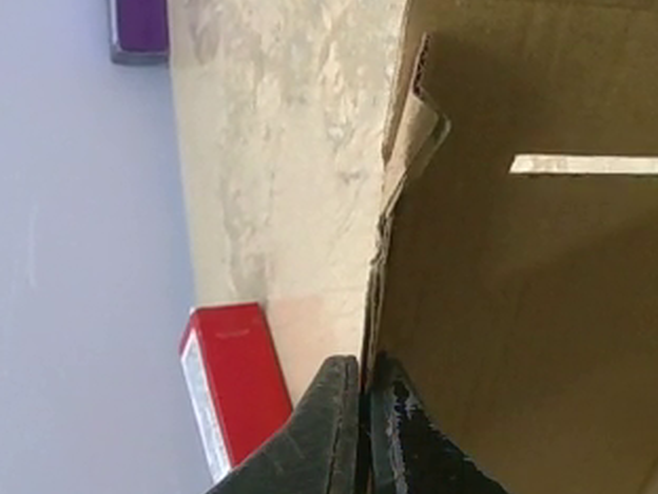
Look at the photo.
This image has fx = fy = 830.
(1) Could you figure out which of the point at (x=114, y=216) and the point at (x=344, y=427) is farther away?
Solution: point at (x=114, y=216)
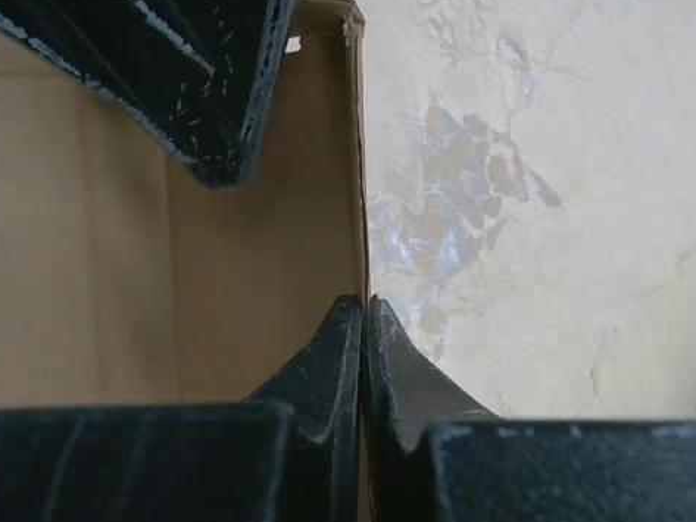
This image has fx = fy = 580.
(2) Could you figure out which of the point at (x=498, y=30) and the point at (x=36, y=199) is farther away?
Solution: point at (x=498, y=30)
